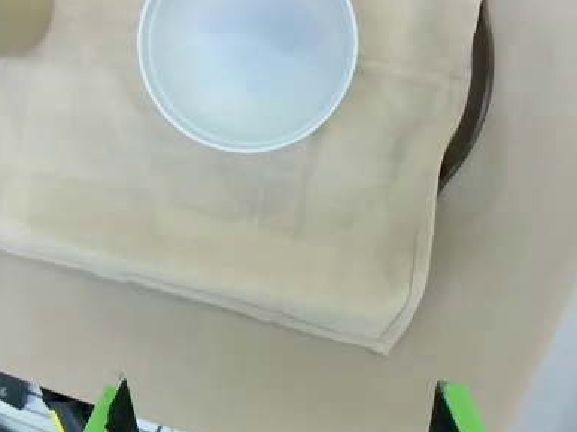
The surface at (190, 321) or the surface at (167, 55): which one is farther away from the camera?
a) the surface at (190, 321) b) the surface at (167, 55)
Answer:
a) the surface at (190, 321)
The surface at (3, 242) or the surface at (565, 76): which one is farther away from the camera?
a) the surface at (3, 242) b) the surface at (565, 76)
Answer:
a) the surface at (3, 242)
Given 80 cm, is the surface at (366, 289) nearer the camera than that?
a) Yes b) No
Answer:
a) Yes
